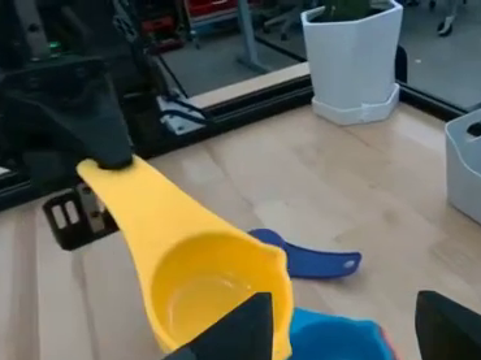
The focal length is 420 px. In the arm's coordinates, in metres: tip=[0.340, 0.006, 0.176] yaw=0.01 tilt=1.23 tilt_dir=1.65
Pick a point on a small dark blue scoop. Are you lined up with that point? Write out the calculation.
Small dark blue scoop: at (313, 265)
Going straight down, the gripper lands: below the picture
Error right in the picture: about -0.034 m
Error up in the picture: about 0.208 m
Picture right, in the arm's axes = (cos(yaw), sin(yaw)) = (cos(0.01), sin(0.01)) = (1.000, 0.010)
Picture up, in the arm's axes = (-sin(yaw), cos(yaw)) = (-0.010, 1.000)
Move = error right * picture right + error up * picture up = -0.034 * (1.000, 0.010) + 0.208 * (-0.010, 1.000) = (-0.036, 0.208) m
New position = tip + move = (0.340, 0.006) + (-0.036, 0.208) = (0.304, 0.214) m
Distance to move = sqrt((-0.036)^2 + 0.208^2) = 0.211 m
Lined up (within 0.02 m)? 0.211 >= 0.02, so no
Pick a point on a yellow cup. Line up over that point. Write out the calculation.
Yellow cup: at (206, 265)
Going straight down, the gripper lands: below the picture
Error right in the picture: about -0.064 m
Error up in the picture: about 0.072 m
Picture right, in the arm's axes = (cos(yaw), sin(yaw)) = (cos(0.01), sin(0.01)) = (1.000, 0.010)
Picture up, in the arm's axes = (-sin(yaw), cos(yaw)) = (-0.010, 1.000)
Move = error right * picture right + error up * picture up = -0.064 * (1.000, 0.010) + 0.072 * (-0.010, 1.000) = (-0.065, 0.071) m
New position = tip + move = (0.340, 0.006) + (-0.065, 0.071) = (0.275, 0.077) m
Distance to move = sqrt((-0.065)^2 + 0.071^2) = 0.096 m
Already lined up (within 0.02 m)? 0.096 >= 0.02, so no
